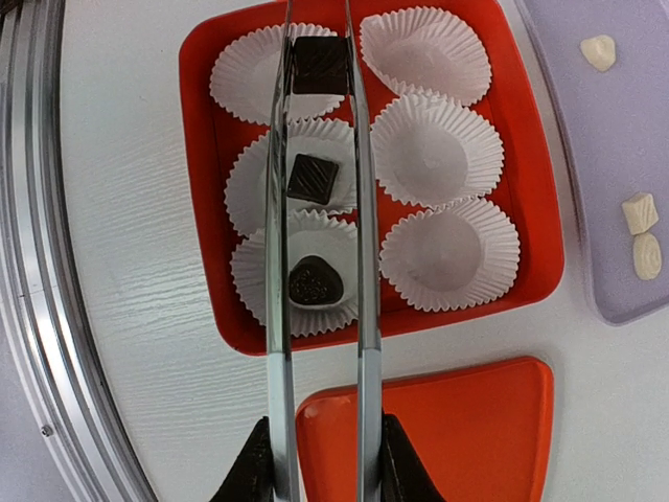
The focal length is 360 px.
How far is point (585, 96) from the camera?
8.12 inches

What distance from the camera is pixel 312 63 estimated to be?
14.1 centimetres

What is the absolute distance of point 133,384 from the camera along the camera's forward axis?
0.769ft

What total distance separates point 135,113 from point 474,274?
260 mm

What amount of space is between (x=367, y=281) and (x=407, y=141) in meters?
0.15

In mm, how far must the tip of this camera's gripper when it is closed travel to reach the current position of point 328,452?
162

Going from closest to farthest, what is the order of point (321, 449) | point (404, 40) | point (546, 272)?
point (546, 272) → point (404, 40) → point (321, 449)

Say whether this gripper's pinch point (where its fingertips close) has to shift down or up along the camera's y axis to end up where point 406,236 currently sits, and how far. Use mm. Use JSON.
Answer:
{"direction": "up", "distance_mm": 60}

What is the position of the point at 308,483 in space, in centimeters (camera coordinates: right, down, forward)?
(-1.3, 17.3, 23.0)

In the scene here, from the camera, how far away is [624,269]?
0.692 feet

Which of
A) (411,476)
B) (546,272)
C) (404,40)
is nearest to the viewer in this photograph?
(411,476)

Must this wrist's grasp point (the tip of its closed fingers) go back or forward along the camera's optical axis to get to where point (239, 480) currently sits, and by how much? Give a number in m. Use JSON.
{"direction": "back", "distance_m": 0.030}

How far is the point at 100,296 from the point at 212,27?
201mm

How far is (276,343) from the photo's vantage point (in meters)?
0.08

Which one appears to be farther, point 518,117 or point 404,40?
point 404,40

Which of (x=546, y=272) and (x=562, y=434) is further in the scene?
(x=562, y=434)

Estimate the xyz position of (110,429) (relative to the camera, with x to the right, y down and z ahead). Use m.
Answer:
(-0.175, 0.144, 0.230)

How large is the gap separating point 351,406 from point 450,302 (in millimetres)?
97

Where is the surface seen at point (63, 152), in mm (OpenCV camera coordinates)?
(-212, -80, 228)

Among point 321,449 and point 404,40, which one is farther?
point 321,449

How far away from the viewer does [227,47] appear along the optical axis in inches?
7.39

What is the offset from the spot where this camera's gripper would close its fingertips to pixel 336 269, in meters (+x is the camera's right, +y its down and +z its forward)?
(0.006, -0.041, 0.124)

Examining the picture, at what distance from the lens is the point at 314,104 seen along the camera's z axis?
200 mm

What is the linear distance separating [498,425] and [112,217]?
0.32 metres

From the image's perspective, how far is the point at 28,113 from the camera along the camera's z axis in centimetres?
21.8

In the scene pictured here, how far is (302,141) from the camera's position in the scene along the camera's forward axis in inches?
8.25

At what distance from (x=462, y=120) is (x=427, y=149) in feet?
0.10
